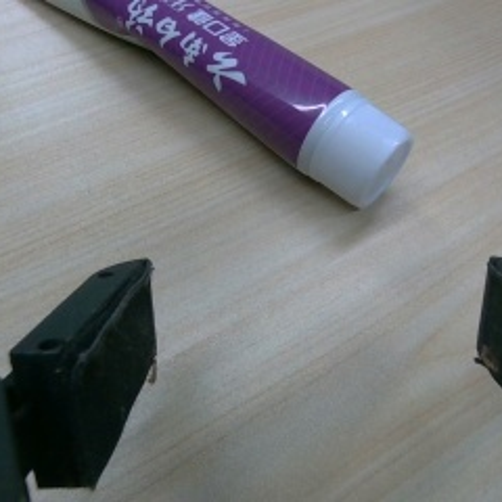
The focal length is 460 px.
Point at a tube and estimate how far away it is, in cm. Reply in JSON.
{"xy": [306, 113], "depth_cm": 13.1}
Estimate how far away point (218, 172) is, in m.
0.152
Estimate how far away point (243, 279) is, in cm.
13.3
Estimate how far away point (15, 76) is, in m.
0.167
